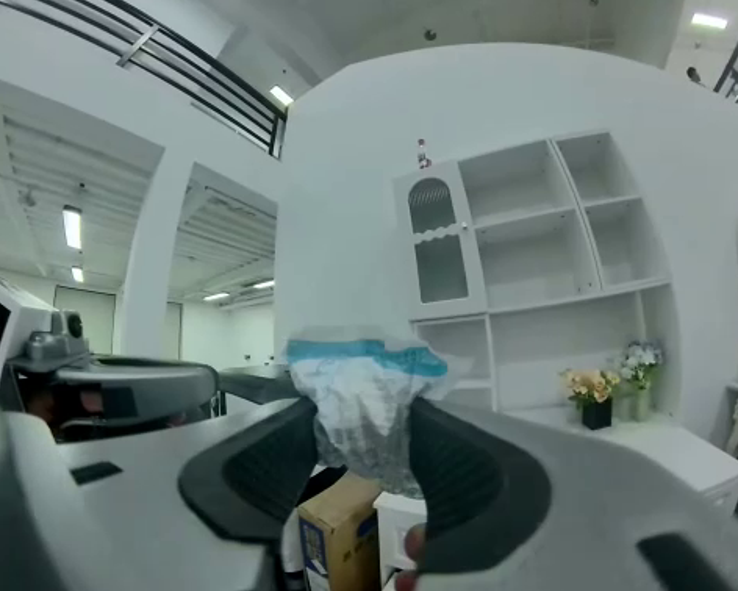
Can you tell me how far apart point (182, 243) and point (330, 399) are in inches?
154.57

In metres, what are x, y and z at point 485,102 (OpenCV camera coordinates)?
(0.699, -1.127, 1.067)

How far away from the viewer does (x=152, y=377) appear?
104mm

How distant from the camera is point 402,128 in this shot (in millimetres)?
1332

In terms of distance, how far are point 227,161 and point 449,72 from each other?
1762mm

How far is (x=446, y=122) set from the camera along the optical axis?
1.18 m

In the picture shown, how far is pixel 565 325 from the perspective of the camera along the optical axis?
0.85 metres

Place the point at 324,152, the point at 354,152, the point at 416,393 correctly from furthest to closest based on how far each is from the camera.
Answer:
1. the point at 324,152
2. the point at 354,152
3. the point at 416,393

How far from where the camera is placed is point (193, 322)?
608.3 centimetres

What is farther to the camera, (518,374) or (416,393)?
(518,374)

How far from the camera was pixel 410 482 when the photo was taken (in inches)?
4.12

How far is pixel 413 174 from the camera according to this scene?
3.266 feet

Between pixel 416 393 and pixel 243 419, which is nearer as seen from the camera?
pixel 243 419

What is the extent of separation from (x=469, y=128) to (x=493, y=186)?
0.41 metres

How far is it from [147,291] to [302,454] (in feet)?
4.94

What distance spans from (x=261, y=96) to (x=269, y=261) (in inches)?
102.31

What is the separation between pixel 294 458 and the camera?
0.09 m

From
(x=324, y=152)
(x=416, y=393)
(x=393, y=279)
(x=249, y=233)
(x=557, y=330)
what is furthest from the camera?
(x=249, y=233)

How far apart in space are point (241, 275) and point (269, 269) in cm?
82.8

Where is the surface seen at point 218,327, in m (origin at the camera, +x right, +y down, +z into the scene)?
(-4.599, 1.023, 6.446)

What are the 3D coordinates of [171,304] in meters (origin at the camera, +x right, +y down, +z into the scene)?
(-6.001, 0.327, 5.898)

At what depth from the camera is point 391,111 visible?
1.40 meters
